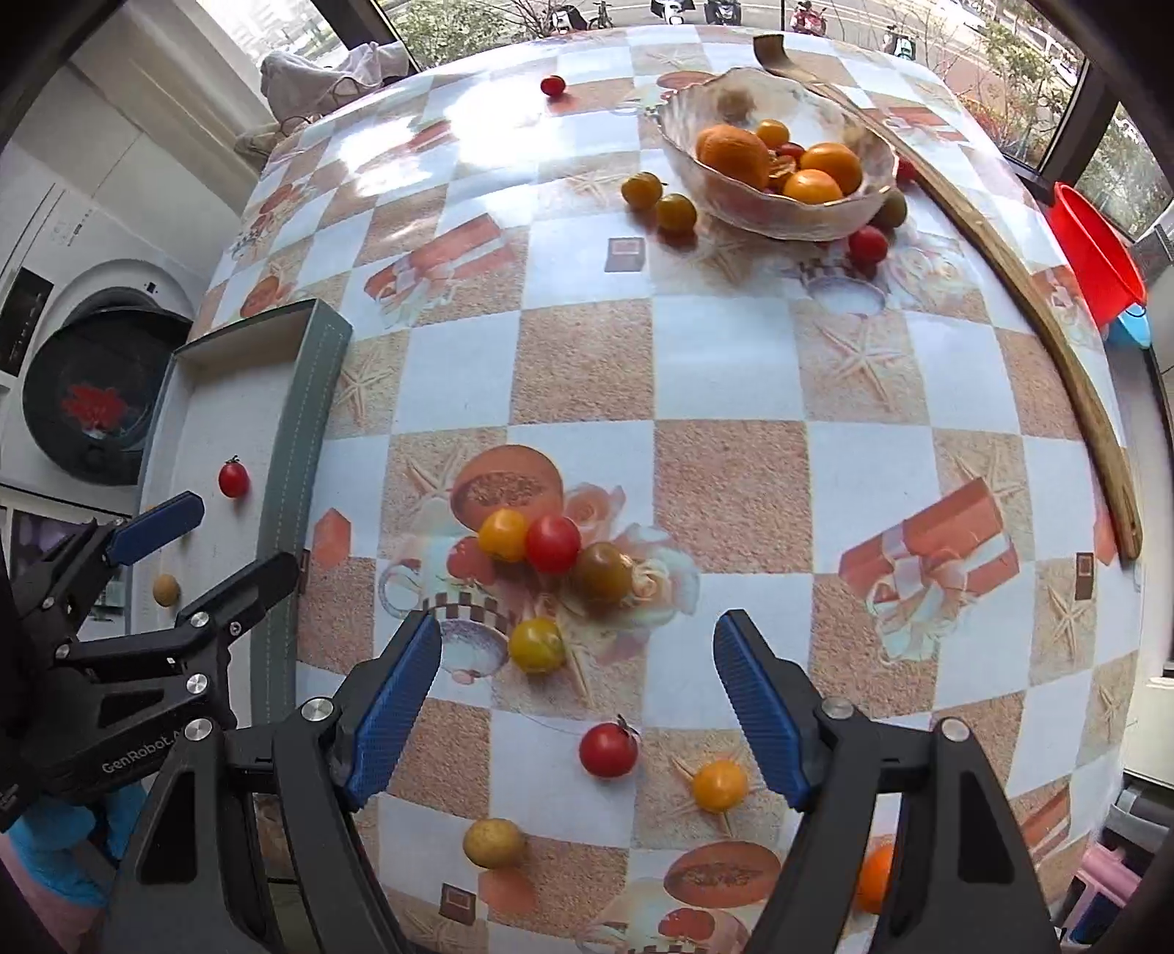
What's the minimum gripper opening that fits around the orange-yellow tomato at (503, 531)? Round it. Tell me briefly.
The orange-yellow tomato at (503, 531): about 2 cm.

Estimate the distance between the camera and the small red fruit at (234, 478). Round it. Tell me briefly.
Approximately 22 cm.

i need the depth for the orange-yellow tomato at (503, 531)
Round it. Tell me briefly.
Maybe 18 cm.

